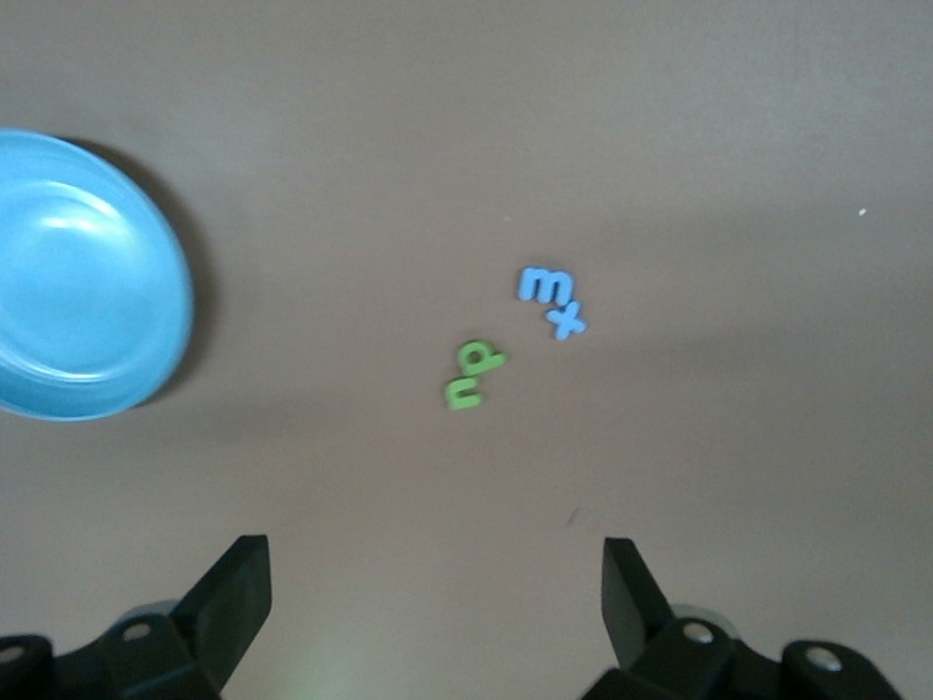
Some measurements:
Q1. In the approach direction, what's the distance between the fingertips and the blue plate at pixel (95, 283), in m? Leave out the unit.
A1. 0.246

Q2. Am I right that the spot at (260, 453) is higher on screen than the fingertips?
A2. yes

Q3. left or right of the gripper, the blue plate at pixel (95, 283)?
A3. left

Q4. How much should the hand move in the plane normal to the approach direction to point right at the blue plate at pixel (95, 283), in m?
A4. 0.259 to the left, 0.093 up

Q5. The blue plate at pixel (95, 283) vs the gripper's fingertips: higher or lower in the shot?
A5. higher

